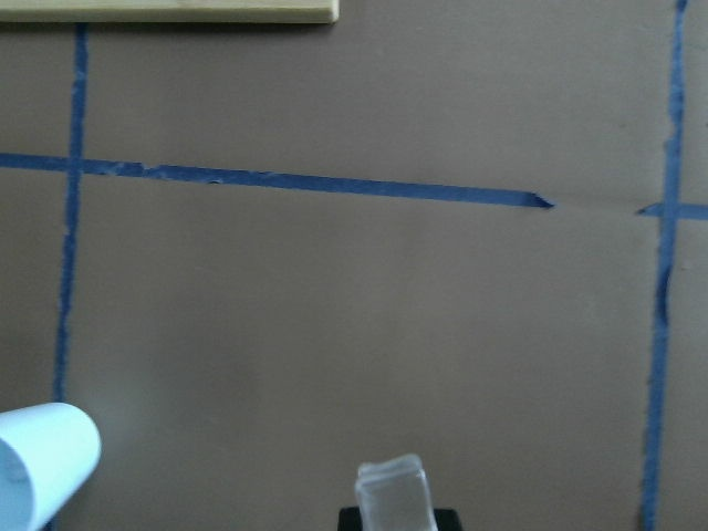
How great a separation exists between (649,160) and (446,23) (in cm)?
16.0

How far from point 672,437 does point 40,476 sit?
1.245 ft

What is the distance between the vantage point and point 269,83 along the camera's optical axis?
0.343 m

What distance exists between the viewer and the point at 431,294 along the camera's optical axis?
0.338m

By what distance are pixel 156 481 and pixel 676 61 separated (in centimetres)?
44.3

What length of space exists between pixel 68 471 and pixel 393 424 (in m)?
0.200

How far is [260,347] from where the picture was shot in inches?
13.52

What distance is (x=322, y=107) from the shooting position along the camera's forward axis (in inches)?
13.42

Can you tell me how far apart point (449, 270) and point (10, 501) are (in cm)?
31.7

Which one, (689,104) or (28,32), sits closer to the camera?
(689,104)

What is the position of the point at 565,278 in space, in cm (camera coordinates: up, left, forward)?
(-0.9, -13.7, 33.3)

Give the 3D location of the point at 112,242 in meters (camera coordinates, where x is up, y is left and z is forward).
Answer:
(0.014, 0.165, 0.348)

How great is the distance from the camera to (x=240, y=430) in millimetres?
344

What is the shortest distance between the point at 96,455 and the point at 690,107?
0.452 metres

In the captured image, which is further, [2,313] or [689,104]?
[2,313]

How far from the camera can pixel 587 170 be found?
332 mm

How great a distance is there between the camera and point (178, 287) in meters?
0.346

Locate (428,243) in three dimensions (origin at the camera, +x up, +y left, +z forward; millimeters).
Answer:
(13, -48, 338)

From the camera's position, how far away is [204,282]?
345 millimetres

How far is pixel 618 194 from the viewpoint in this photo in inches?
13.05
